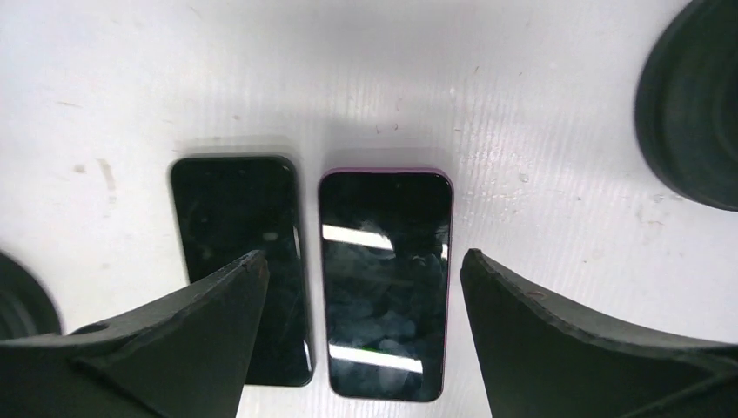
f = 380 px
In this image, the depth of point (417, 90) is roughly 19.2 centimetres.
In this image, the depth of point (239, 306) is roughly 10.8 centimetres.
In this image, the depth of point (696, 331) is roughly 21.5 centimetres.
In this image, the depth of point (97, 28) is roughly 19.6 centimetres.
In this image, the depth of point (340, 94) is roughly 19.5 centimetres.
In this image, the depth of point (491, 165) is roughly 19.9 centimetres.
